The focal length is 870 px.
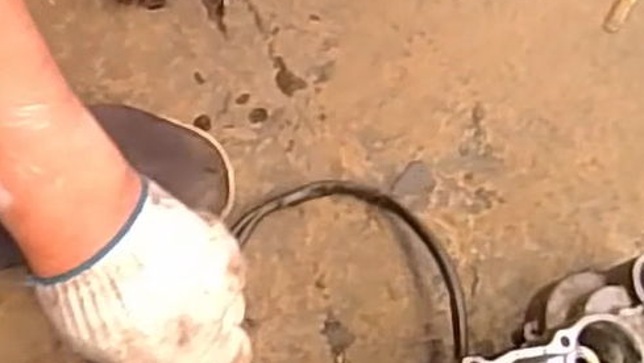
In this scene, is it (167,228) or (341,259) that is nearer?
(167,228)

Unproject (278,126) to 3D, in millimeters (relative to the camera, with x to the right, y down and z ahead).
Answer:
(-29, -37, 583)

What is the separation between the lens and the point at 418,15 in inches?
23.69

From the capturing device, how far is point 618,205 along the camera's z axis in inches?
22.68

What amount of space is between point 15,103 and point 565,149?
36.8 cm

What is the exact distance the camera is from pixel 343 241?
569 mm

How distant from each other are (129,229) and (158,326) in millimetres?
50

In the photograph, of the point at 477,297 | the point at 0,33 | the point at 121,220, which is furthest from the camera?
the point at 477,297

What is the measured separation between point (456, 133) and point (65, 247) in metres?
0.287

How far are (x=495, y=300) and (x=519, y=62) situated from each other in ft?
0.535

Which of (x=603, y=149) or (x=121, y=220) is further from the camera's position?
(x=603, y=149)

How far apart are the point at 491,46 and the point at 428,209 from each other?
123 millimetres

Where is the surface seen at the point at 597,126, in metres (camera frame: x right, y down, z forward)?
(0.183, -0.036, 0.589)

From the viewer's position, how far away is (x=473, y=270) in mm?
568

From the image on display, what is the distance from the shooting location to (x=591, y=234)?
57.3 centimetres

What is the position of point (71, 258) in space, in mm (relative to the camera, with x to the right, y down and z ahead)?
(-117, 36, 404)

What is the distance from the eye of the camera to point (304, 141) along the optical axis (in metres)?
0.581

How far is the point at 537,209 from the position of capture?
22.73 inches

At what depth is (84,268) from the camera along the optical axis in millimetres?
407

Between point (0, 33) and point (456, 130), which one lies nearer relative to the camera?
point (0, 33)

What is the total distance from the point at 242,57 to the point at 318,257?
14.6 cm

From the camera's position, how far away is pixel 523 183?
0.581m

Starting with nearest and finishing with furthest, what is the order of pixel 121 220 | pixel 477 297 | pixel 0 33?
pixel 0 33, pixel 121 220, pixel 477 297
